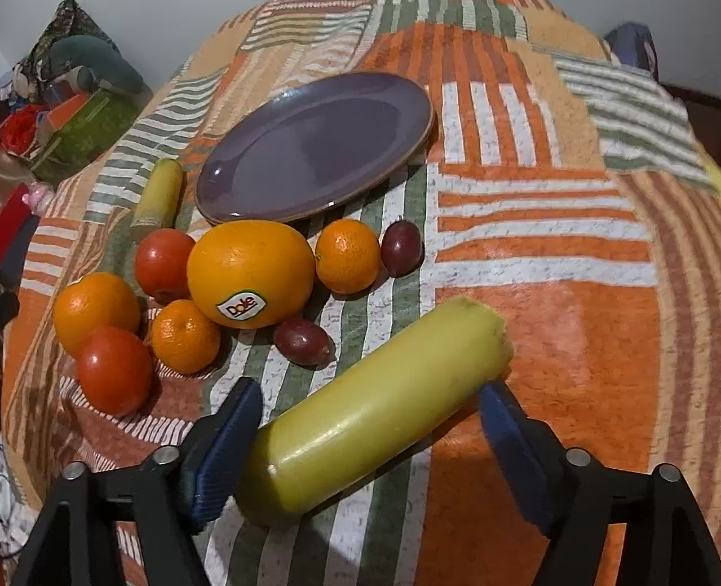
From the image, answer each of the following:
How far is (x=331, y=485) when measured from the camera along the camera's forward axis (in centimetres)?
10.0

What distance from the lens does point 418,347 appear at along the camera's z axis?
0.112 meters

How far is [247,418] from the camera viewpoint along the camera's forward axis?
9.6 centimetres

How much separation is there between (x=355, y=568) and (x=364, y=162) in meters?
0.219

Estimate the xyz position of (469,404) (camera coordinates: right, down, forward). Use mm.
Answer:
(41, 42, 122)

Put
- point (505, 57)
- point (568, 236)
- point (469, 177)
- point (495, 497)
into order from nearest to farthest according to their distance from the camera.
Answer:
1. point (495, 497)
2. point (568, 236)
3. point (469, 177)
4. point (505, 57)

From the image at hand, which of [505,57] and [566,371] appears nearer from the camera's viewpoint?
[566,371]

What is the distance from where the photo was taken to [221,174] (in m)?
0.256

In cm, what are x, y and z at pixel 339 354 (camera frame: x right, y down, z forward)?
(-0.9, 2.7, 15.1)

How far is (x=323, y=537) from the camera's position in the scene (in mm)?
101

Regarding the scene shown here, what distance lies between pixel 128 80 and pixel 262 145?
1506mm

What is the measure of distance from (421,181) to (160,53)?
1.630 metres

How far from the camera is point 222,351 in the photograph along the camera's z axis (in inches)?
6.63

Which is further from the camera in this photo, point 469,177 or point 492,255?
point 469,177

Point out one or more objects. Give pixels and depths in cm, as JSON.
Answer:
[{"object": "purple plate", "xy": [315, 144], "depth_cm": 24.8}]

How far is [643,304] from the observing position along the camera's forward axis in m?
0.122

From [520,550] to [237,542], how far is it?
105mm

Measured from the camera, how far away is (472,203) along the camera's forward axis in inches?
7.10
